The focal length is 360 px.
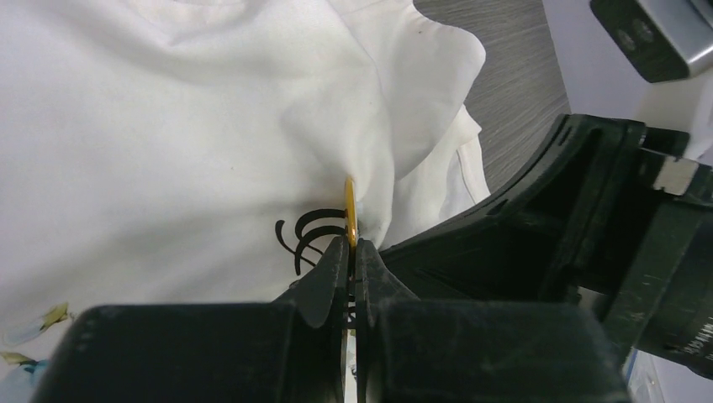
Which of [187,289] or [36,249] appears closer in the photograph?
[36,249]

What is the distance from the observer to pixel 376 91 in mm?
164

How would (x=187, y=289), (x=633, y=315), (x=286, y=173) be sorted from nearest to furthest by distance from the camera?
(x=633, y=315)
(x=187, y=289)
(x=286, y=173)

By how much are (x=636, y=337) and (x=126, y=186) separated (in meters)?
0.17

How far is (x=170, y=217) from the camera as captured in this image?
0.14 m

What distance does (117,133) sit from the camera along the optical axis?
128 mm

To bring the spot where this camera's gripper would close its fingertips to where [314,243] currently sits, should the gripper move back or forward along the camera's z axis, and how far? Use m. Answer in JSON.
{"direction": "forward", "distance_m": 0.022}

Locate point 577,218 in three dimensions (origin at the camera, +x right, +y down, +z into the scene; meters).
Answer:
(0.070, 0.005, 0.114)

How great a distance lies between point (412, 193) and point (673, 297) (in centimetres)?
13.3

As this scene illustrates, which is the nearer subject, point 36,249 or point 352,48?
point 36,249

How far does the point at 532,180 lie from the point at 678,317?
0.06m

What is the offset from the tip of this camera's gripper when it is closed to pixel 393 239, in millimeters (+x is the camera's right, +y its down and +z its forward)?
(24, 3, 59)

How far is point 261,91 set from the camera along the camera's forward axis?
153 mm

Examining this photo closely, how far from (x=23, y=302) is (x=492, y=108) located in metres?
0.32

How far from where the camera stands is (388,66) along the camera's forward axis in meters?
0.21

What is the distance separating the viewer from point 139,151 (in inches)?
5.19

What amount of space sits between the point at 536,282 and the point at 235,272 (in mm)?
119

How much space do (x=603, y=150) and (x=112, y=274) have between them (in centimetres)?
16.5

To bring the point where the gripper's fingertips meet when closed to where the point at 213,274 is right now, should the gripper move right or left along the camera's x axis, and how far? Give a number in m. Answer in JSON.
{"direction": "left", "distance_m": 0.055}

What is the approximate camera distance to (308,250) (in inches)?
6.71

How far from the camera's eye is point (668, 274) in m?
0.10

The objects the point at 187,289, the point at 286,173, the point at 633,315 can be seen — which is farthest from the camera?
the point at 286,173

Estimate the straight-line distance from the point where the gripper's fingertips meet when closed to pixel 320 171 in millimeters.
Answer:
38

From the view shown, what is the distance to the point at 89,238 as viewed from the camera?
0.12 m

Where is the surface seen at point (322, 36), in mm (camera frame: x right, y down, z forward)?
(-14, -69, 151)

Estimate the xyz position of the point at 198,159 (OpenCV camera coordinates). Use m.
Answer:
(-0.063, -0.017, 0.144)

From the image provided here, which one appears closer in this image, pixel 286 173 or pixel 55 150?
pixel 55 150
